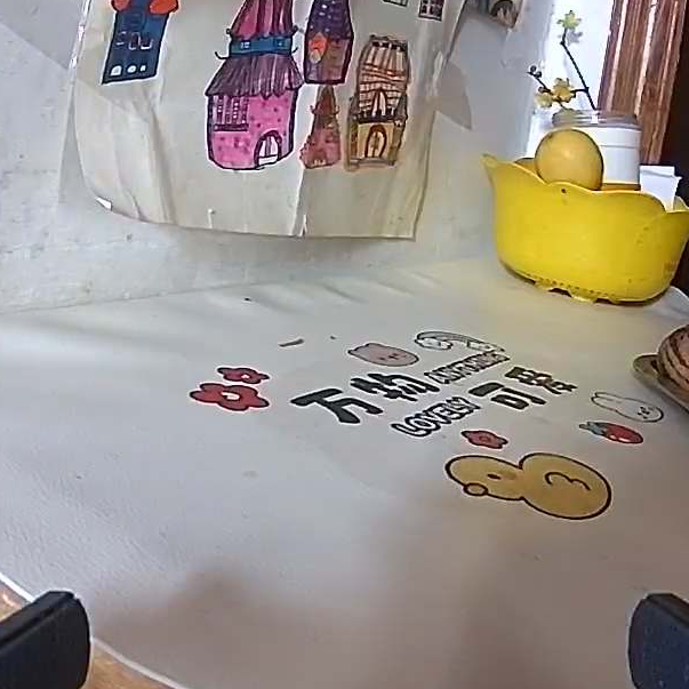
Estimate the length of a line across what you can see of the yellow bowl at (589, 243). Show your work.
Actual size ~ 16.4 cm
Edge pixels: (495, 214), (677, 261)
Apparent size = sqrt((677 - 495)**2 + (261 - 214)**2) = 188 px
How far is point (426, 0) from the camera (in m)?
0.61
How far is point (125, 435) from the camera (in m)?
0.28
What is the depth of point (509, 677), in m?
0.19
